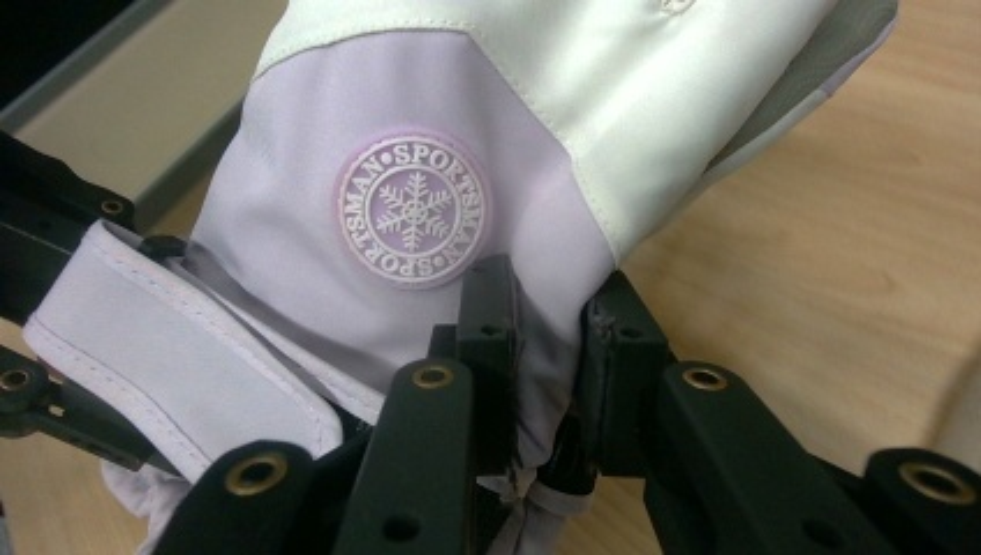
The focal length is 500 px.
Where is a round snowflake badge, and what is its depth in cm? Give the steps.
Position in the image: (412, 211)
Opposite edges: (412, 135), (412, 285)
Size in the image = 285 − 135 = 150 px
True size ≈ 2.8 cm
Distance from the camera = focal length × true size ÷ size in the image = 500 × 2.8 ÷ 150 = 9.3 cm
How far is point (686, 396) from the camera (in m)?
0.068
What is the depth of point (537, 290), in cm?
9.3
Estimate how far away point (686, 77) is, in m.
0.081
